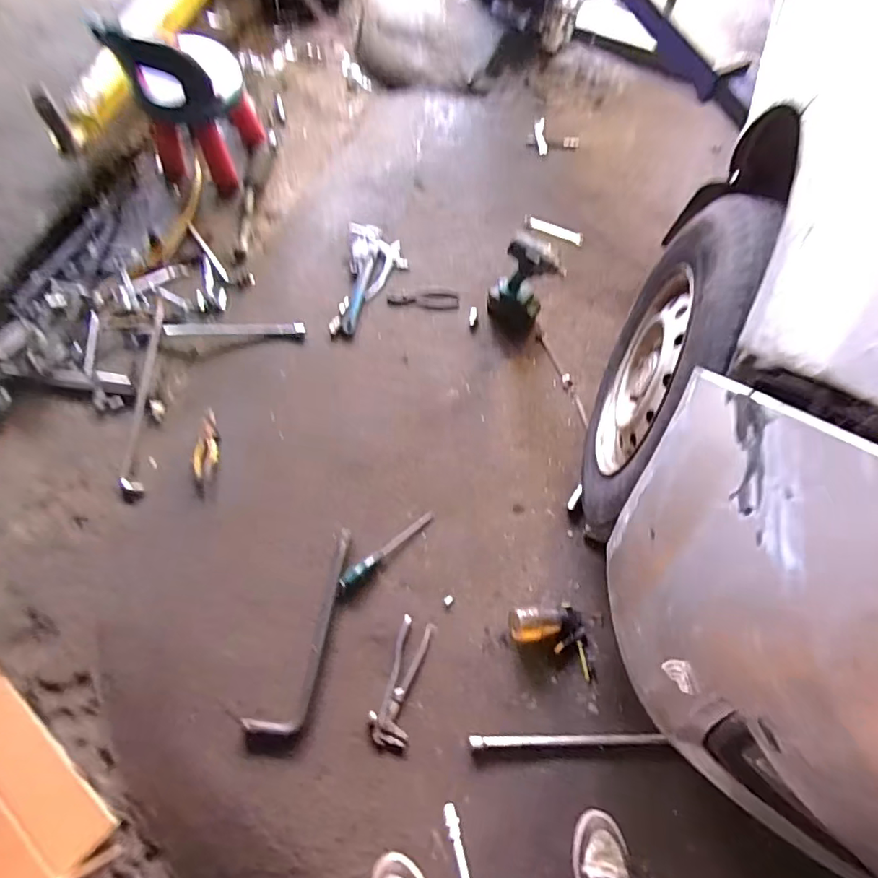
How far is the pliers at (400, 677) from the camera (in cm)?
111.4
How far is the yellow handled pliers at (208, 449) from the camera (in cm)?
130.4
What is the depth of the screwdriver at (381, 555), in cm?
121.6
